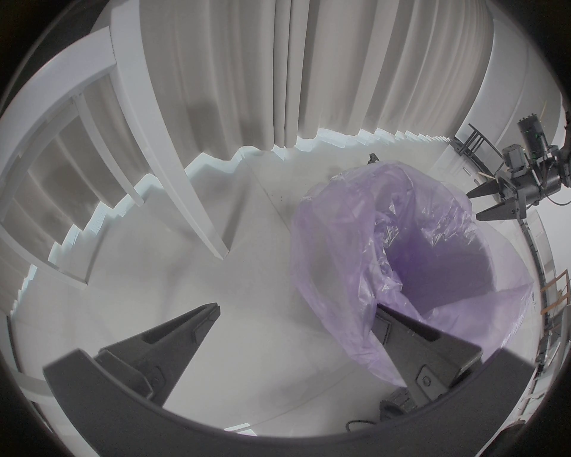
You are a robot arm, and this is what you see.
[request] How far away does the spot at pixel (186,155) sit from the point where this was shot? (Unit: millimeters)
[reply] Roughly 441mm
[request] quick q: the spot at pixel (226,181) farther from cam than the spot at pixel (375,117)?
[reply] No
[request] Tell me how far into the scene the spot at pixel (293,134) sits, measured from the camera. (Unit: millimeters)
[reply] Roughly 508mm
[request] In this picture, how far from the camera is the spot at pixel (261,256)? (Unit: millimeters)
[reply] Roughly 348mm
[request] What depth does the camera see the spot at pixel (349,106) at? (Unit: millimeters)
[reply] Roughly 539mm
[request] How far does the camera sit from the spot at pixel (271,357)? (Unit: millimeters)
[reply] Roughly 236mm
[request] The spot at pixel (293,134) from the spot at pixel (261,256), distance? (Unit: millimeters)
[reply] Roughly 443mm
[request] If I drew a straight line from the spot at pixel (186,155) to the spot at pixel (375,117), how long would it be? (Unit: millimeters)
[reply] Roughly 889mm
